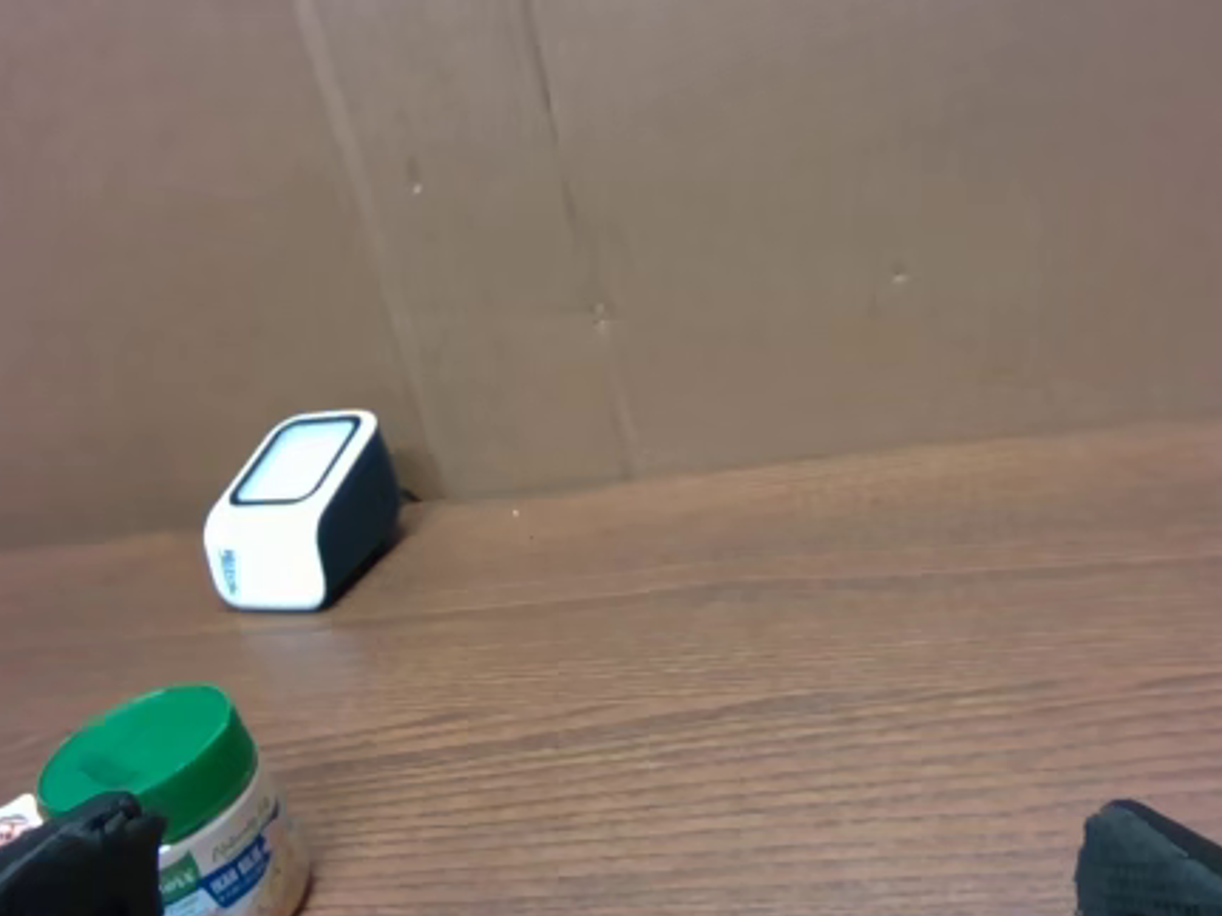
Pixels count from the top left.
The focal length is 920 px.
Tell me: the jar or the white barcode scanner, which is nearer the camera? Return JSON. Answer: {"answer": "jar"}
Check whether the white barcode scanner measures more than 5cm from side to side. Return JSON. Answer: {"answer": true}
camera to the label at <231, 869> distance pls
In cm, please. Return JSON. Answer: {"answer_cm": 31.8}
